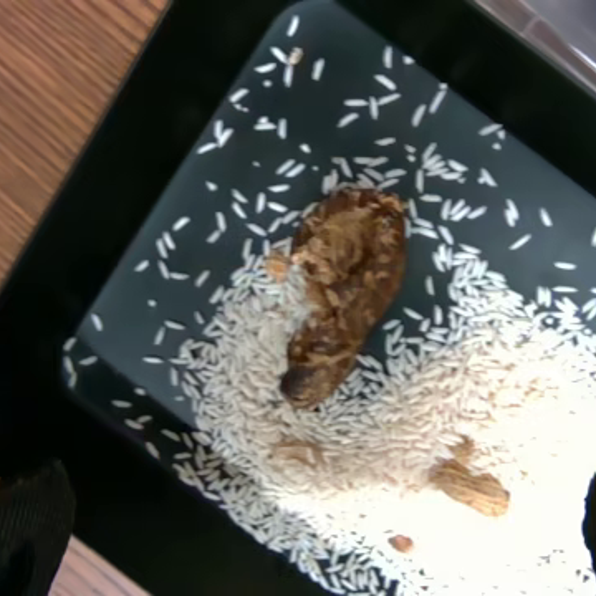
jaw alignment to the brown food scrap seen at (350, 242): right by 0.6 cm / up by 1.9 cm
